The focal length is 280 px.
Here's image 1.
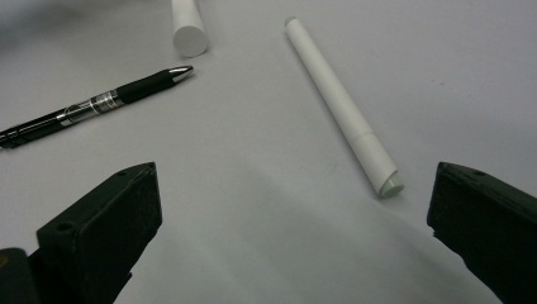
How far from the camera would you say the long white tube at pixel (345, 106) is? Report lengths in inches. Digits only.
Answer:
6
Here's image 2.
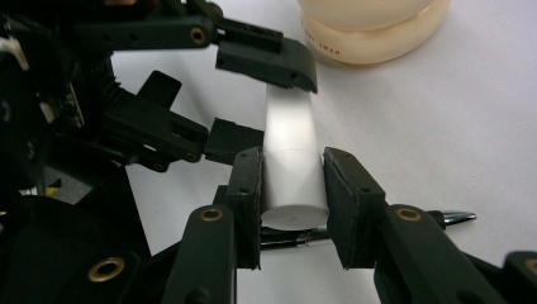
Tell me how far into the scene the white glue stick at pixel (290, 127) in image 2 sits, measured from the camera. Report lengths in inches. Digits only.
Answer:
4
